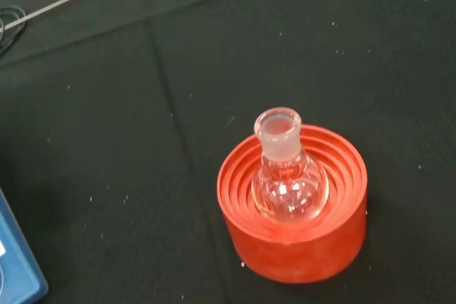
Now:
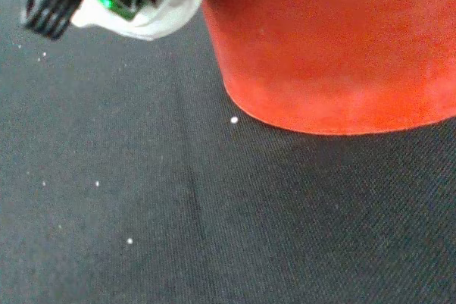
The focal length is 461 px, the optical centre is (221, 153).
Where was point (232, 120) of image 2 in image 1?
[242, 265]
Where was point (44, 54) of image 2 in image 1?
[126, 197]
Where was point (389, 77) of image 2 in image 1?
[307, 267]
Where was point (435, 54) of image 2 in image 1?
[324, 260]
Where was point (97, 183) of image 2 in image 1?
[181, 296]
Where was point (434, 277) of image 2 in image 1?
out of view
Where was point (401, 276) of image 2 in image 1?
out of view
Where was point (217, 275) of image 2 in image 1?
out of view
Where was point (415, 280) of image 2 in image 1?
out of view
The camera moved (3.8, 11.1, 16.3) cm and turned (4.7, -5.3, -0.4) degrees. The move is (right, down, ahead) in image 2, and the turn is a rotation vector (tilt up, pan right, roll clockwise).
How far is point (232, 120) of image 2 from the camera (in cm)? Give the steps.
Match in image 1: (242, 265)
Lens distortion: small
Corrected for the turn = (242, 265) rotated by (-4.7, 5.3, 0.4) degrees = (285, 307)
Parallax in y = 307 - 120 = 187 px
Pixels from centre = 307 - 153 = 154 px
Depth = (focal length · move down - pixels from centre · move ahead) / parallax = (461 · 11.1 - 154 · 16.3) / 187 = (5117.1 - 2510.2) / 187 = 2606.9 / 187 = 13.9 cm
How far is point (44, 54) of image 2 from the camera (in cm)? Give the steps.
Match in image 1: (126, 197)
Lens distortion: small
Corrected for the turn = (126, 197) rotated by (-4.7, 5.3, 0.4) degrees = (169, 234)
Parallax in y = 234 - 54 = 180 px
Pixels from centre = 234 - 153 = 81 px
Depth = (focal length · move down - pixels from centre · move ahead) / parallax = (461 · 11.1 - 81 · 16.3) / 180 = (5117.1 - 1320.3) / 180 = 3796.8 / 180 = 21.1 cm
